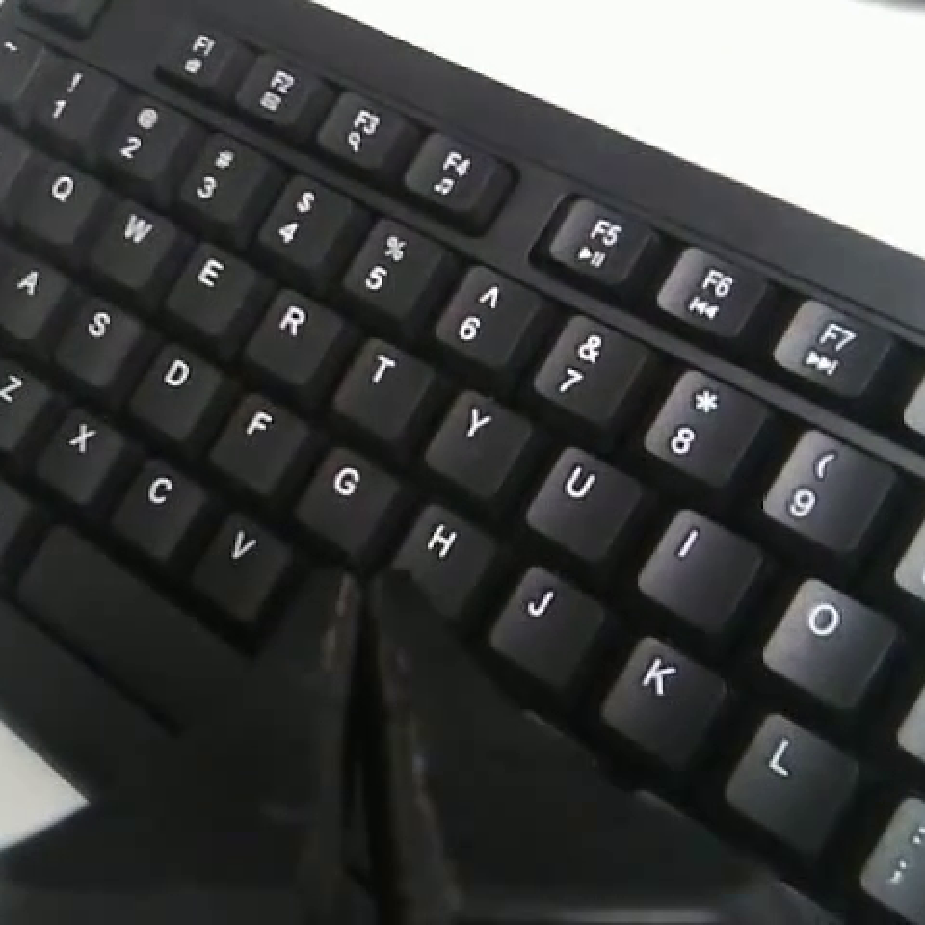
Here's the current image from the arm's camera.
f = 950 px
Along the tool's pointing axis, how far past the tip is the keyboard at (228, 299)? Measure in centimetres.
~6.9 cm

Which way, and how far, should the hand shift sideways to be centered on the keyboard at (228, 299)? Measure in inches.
0.9 in to the left

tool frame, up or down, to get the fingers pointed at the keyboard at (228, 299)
up

